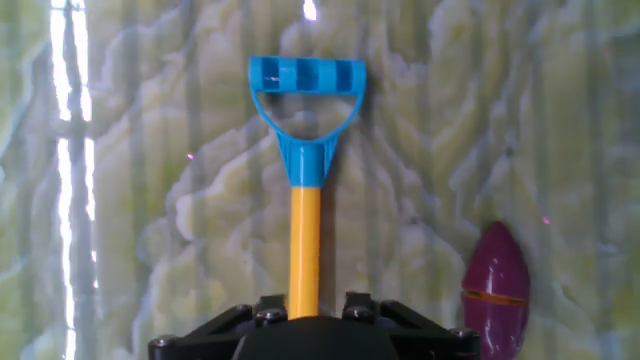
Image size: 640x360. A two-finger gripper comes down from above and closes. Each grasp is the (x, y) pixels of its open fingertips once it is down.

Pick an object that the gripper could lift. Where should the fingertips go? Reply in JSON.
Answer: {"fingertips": [[257, 169], [364, 153]]}

